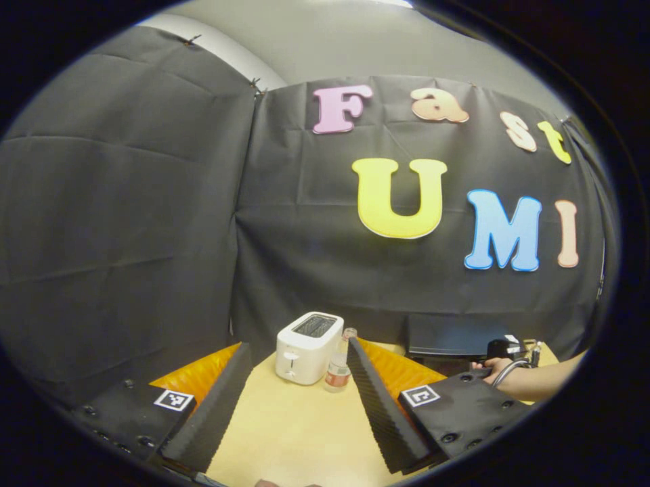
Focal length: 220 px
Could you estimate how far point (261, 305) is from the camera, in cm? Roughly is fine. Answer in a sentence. In camera coordinates, point (261, 305) has a depth of 94cm.
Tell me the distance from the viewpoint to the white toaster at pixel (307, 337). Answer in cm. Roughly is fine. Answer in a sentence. Seen from the camera, the white toaster at pixel (307, 337) lies at a depth of 52cm.
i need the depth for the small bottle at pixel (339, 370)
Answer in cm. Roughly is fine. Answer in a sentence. From the lens, the small bottle at pixel (339, 370) is about 46cm away.
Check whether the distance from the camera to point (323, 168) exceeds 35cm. yep
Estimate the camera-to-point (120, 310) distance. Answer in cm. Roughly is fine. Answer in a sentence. Point (120, 310) sits 39cm from the camera.
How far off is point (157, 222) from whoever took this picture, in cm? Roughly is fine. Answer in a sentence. Point (157, 222) appears at a camera distance of 52cm.
